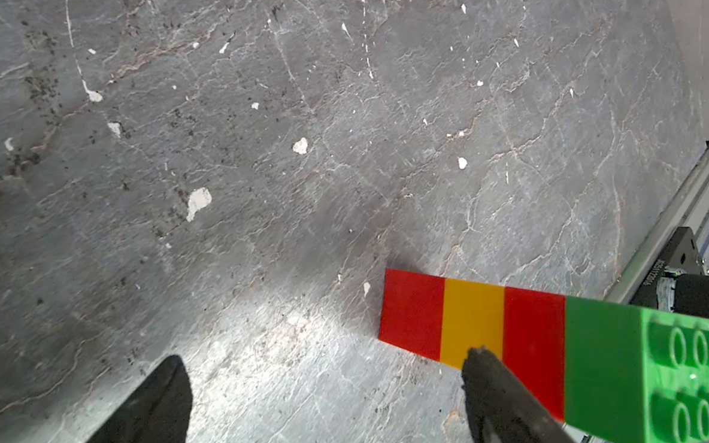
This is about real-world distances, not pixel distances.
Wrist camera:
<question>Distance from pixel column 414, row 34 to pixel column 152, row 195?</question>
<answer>16.4 centimetres.</answer>
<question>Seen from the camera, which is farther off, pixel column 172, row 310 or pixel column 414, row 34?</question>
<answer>Pixel column 414, row 34.</answer>
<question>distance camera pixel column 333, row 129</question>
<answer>18.8 centimetres.</answer>
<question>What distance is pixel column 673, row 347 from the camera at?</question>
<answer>11.2 centimetres.</answer>
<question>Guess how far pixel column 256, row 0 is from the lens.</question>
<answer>16.4 centimetres.</answer>
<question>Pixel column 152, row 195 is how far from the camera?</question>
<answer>14.1 centimetres.</answer>
